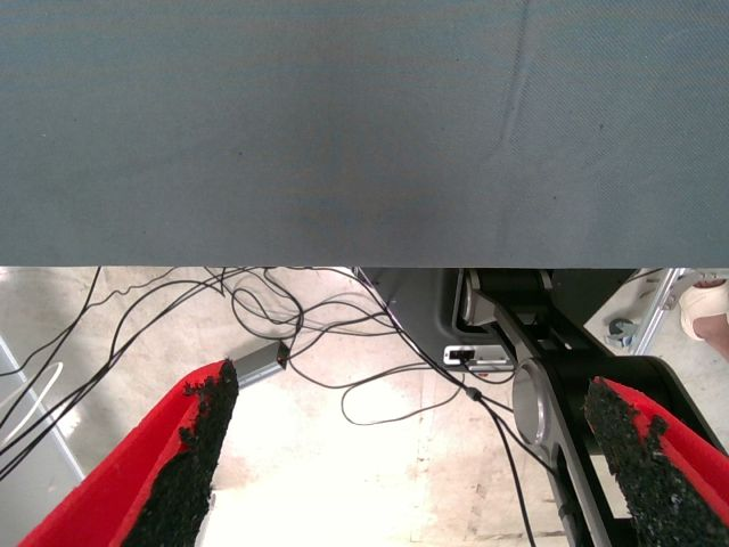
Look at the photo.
The camera sees the surface at <403, 127> at a depth of 20.4 centimeters.
The surface at <15, 277> is at a depth of 115.7 centimeters.
For the surface at <420, 459> versus the surface at <270, 366>, closer to the camera is the surface at <270, 366>.
From the lens, the surface at <326, 435> is about 161.1 centimeters away.
The z-distance from the camera to the surface at <508, 296> is 84.2 centimeters.
The depth of the surface at <505, 46> is 18.6 centimeters.
